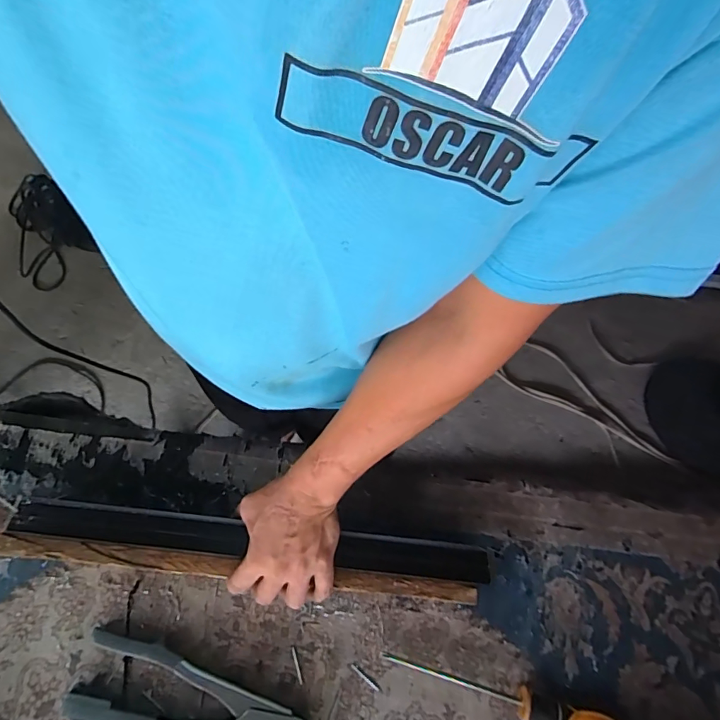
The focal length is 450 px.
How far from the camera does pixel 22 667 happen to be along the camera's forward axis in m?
0.44

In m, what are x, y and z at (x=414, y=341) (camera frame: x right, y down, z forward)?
(0.038, -0.014, 0.325)

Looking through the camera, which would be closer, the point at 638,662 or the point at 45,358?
the point at 638,662

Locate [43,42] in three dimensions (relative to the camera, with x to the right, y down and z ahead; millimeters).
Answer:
(-124, -125, 166)

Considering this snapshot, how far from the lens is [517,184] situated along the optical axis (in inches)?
7.01

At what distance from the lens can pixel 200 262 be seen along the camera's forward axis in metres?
0.26

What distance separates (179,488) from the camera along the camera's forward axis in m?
0.53

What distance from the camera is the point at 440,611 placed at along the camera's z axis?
50.7 centimetres

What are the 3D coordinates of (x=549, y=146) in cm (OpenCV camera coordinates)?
(6.4, -7.4, 15.9)

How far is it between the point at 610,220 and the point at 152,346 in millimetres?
1392

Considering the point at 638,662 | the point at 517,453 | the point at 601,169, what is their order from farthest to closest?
the point at 517,453, the point at 638,662, the point at 601,169

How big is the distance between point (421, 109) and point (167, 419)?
131.9 centimetres

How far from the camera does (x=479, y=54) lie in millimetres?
139

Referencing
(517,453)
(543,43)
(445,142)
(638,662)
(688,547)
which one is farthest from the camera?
(517,453)

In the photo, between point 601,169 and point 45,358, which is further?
point 45,358

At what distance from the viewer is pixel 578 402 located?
4.906 feet

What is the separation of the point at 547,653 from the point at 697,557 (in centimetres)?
22.5

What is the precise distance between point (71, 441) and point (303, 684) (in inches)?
15.39

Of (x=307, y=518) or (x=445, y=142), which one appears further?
(x=307, y=518)

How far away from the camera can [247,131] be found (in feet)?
0.62

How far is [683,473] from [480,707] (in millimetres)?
1187

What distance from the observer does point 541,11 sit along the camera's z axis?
12.9 centimetres

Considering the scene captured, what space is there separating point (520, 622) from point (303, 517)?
0.28 meters
